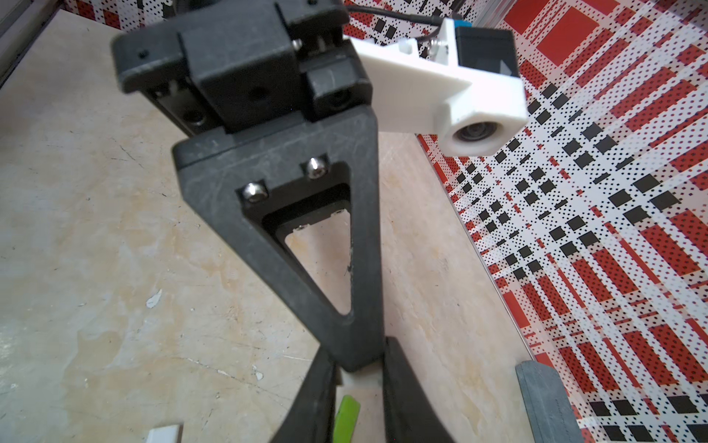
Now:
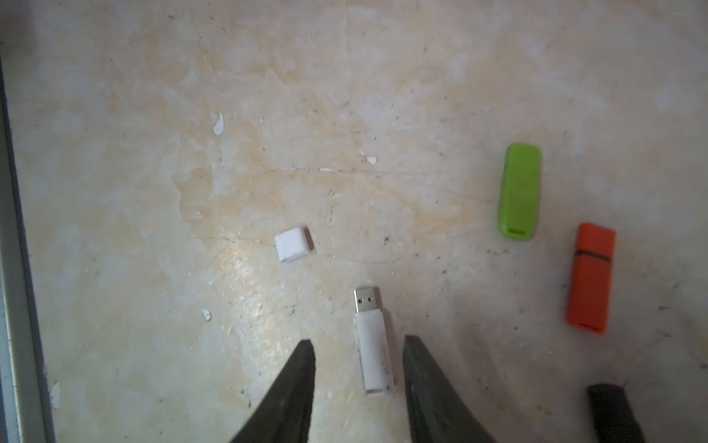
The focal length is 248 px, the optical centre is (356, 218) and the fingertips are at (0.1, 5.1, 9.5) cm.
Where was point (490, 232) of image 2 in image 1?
out of view
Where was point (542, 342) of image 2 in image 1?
out of view
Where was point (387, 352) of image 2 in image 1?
out of view
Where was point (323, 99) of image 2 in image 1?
[245, 312]
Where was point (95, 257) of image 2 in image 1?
out of view
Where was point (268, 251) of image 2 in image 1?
[134, 441]
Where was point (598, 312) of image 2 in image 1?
out of view
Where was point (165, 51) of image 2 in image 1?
[143, 216]
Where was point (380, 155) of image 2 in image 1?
[266, 373]
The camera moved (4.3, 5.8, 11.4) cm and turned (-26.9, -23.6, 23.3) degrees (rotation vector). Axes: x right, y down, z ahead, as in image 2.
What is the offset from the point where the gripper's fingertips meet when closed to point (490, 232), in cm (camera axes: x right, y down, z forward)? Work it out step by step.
Same point in image 1: out of view, so can't triangulate
Depth by eye ≈ 15.6 cm
Right of the camera = (x − centre x) × depth ÷ focal length = (490 − 356) × 15.6 ÷ 248 = 8.4 cm
Down from the camera = (y − centre y) × depth ÷ focal length = (232 − 218) × 15.6 ÷ 248 = 0.9 cm
From the fingertips = (right, down, depth) − fingertips = (8.4, 0.9, 15.6) − (0.1, 5.1, 9.5) = (8.3, -4.2, 6.1) cm
If I closed now, would that point be between the fingertips? no
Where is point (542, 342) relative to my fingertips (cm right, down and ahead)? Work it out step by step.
Same point in image 1: out of view, so can't triangulate
Depth by eye ≈ 14.1 cm
Right of the camera ≈ 10.6 cm
Down from the camera ≈ 6.6 cm
From the fingertips = (right, down, depth) − fingertips = (10.6, 6.6, 14.1) − (0.1, 5.1, 9.5) = (10.5, 1.5, 4.6) cm
If I closed now, would that point be between the fingertips? no
